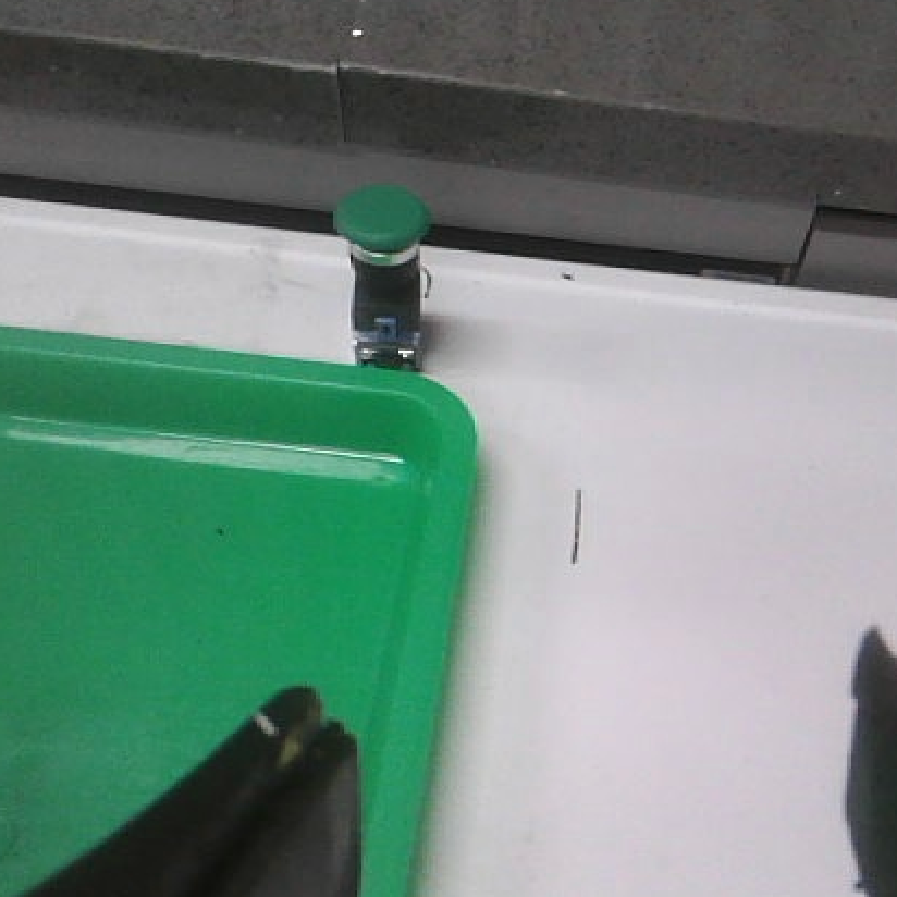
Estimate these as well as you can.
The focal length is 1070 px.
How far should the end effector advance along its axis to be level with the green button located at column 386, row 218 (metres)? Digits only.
0.346
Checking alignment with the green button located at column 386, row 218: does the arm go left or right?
left
